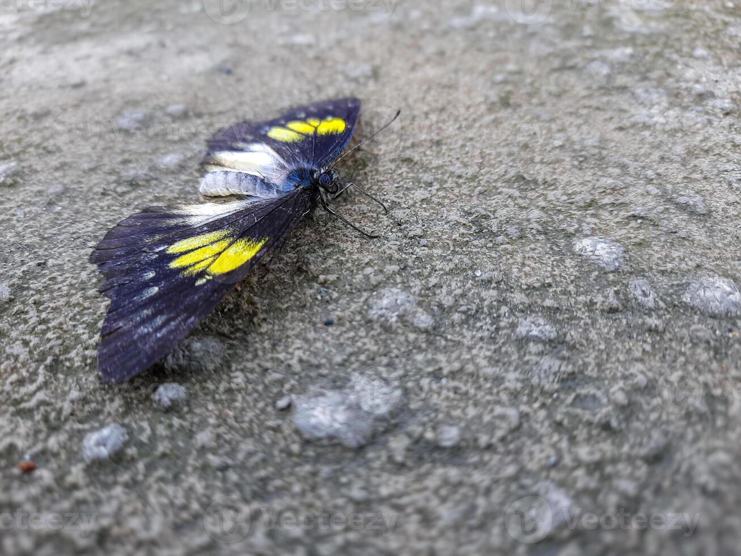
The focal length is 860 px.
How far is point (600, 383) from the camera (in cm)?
12.2
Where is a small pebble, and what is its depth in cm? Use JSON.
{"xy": [600, 251], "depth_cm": 13.9}
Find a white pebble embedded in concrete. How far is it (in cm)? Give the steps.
Location: (333, 418)
Endpoints: (296, 409), (372, 428)
Apparent size = sqrt((372 - 296)^2 + (428 - 409)^2) = 78 px
Real size ≈ 1.1 cm
Depth = focal length * real size / apparent size = 860 * 1.1 / 78 = 12.1 cm
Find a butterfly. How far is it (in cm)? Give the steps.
Location: (215, 234)
Endpoints: (99, 347), (352, 98)
Apparent size = sqrt((352 - 99)^2 + (347 - 98)^2) = 355 px
Real size ≈ 5.8 cm
Depth = focal length * real size / apparent size = 860 * 5.8 / 355 = 14.1 cm
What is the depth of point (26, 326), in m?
0.13
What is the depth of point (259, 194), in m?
0.15
